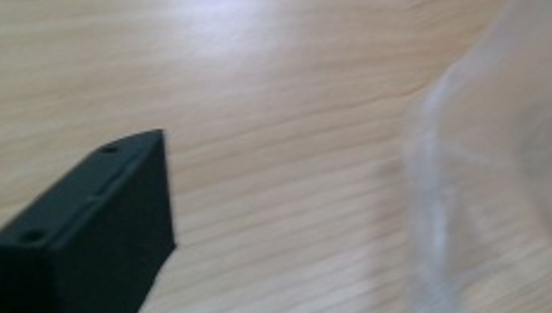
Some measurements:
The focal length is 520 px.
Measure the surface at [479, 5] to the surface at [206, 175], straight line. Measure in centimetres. 17
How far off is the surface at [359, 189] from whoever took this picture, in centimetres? 18
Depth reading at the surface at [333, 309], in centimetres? 15
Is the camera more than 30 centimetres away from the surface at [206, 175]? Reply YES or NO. NO
